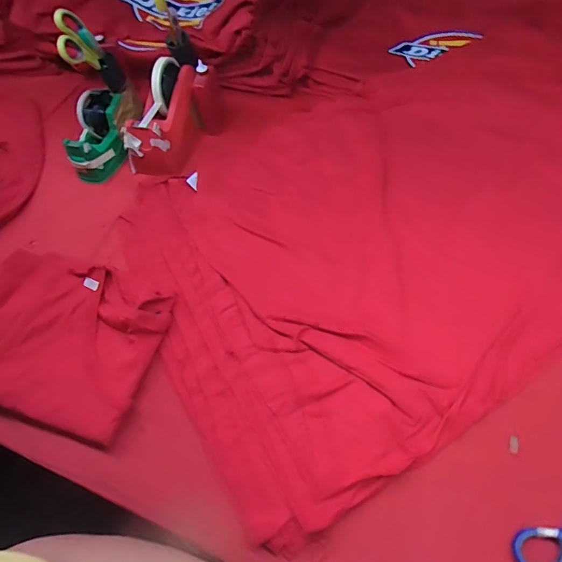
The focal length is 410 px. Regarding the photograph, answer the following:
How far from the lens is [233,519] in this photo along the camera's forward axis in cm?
41.7

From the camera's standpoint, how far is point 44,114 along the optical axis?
80.7 cm

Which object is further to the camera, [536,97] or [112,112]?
[112,112]

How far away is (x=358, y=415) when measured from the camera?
0.452m

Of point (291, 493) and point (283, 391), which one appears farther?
point (283, 391)

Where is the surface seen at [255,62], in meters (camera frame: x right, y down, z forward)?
(-0.044, -0.381, 0.724)

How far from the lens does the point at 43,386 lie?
50.3cm

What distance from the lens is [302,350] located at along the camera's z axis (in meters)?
0.498

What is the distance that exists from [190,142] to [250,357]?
394 millimetres

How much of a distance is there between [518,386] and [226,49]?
26.40 inches

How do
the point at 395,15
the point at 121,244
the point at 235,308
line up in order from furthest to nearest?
the point at 395,15, the point at 121,244, the point at 235,308

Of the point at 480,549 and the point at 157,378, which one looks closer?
the point at 480,549

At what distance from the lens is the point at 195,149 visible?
0.706 metres

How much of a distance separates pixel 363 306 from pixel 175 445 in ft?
0.903

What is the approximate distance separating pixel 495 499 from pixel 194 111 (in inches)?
26.76

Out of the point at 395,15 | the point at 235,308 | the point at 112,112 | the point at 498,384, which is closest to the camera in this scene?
the point at 498,384

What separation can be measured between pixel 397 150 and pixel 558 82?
0.259 metres

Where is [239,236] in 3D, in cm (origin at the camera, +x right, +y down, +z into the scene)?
(-5.9, -6.3, 59.2)

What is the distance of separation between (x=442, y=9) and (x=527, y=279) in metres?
0.582

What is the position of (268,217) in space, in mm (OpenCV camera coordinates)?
(-18, -93, 612)

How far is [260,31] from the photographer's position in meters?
0.677

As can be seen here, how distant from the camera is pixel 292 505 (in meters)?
0.420

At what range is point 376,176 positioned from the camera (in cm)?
62.7
